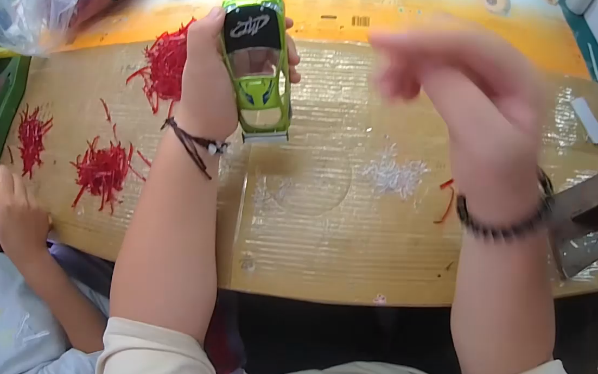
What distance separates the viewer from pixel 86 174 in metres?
0.37

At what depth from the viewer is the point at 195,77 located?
0.23 metres

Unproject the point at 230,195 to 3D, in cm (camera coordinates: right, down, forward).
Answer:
(-7.4, 1.0, 35.6)

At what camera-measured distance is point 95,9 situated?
43.5 centimetres

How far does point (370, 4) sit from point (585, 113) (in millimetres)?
356

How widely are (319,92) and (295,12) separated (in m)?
0.15

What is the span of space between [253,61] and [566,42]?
0.51 m

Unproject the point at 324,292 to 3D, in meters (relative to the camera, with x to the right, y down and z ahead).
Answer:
(0.023, 0.104, 0.317)

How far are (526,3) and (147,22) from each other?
0.65 meters

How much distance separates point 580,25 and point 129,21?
81.9 centimetres

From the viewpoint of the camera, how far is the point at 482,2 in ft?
1.36

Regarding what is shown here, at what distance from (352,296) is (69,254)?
62.4 cm

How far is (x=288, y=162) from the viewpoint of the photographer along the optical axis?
0.36m

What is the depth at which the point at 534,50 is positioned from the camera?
386mm

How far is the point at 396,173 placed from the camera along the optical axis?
1.118ft

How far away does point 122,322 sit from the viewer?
0.28 m

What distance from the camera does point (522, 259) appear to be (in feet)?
0.62

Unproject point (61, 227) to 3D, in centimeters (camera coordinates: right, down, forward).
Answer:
(-32.6, 6.2, 36.9)
